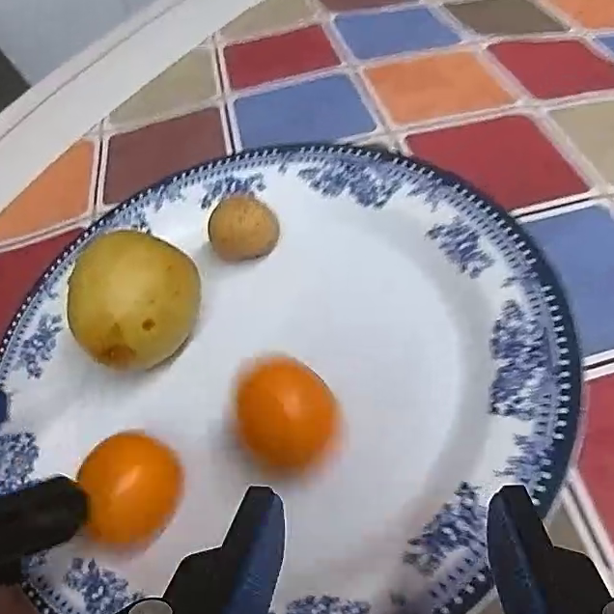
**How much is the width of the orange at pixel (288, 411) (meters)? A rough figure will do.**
Around 0.03 meters across.

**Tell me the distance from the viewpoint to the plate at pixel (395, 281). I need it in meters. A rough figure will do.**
0.22 meters or so.

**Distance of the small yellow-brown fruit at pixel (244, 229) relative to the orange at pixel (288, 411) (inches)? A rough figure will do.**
About 3 inches, straight-line.

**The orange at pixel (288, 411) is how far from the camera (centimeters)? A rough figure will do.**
About 16 centimeters.

